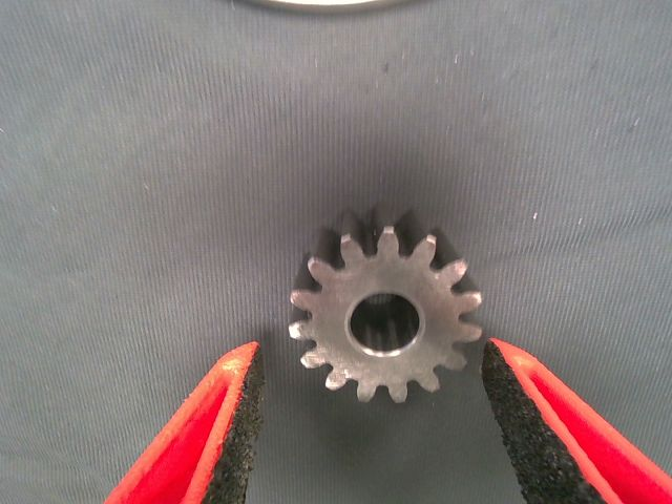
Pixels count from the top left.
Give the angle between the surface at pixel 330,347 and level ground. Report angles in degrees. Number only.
2
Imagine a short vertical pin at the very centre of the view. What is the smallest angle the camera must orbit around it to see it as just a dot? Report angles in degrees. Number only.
20
